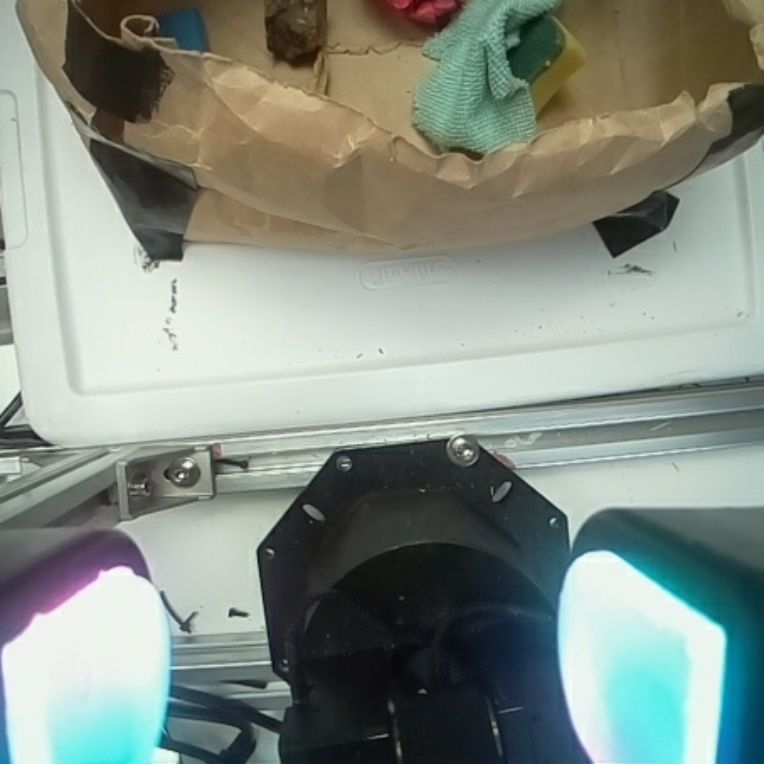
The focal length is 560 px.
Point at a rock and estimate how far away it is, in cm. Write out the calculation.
Location: (293, 10)
Opposite edges: (265, 19), (325, 19)
Span in pixels = 325 − 265 = 60 px
True span ≈ 2.8 cm
Distance = focal length × true span / span in pixels = 560 × 2.8 / 60 = 26.1 cm
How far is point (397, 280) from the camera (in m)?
0.294
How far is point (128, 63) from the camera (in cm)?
15.7
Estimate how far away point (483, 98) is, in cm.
23.9
